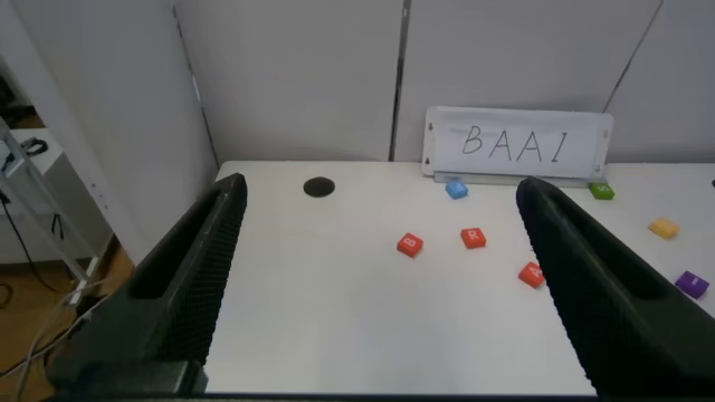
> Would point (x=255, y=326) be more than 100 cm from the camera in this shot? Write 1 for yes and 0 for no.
0
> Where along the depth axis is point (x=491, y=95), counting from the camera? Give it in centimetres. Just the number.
66.1
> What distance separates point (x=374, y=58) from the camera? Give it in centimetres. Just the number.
61.3
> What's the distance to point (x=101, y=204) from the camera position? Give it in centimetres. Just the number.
40.0
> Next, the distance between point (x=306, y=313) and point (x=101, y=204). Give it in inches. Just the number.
11.0
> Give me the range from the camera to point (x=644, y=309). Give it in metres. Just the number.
0.072
